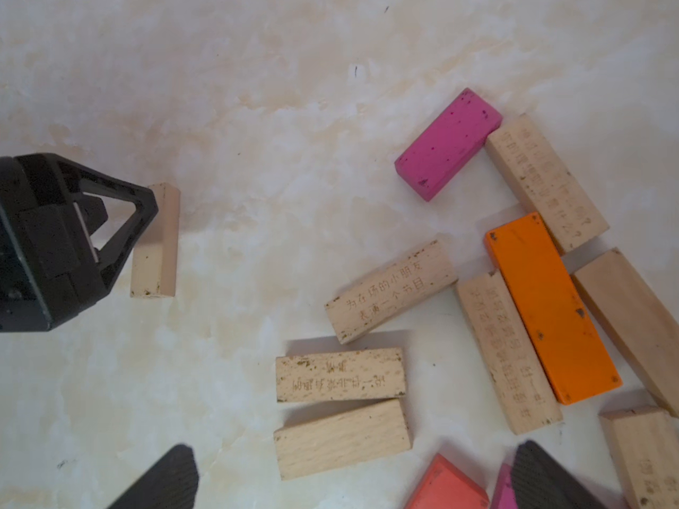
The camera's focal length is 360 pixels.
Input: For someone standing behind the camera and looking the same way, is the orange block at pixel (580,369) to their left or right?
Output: right
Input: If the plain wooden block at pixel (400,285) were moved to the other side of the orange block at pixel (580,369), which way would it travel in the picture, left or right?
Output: right
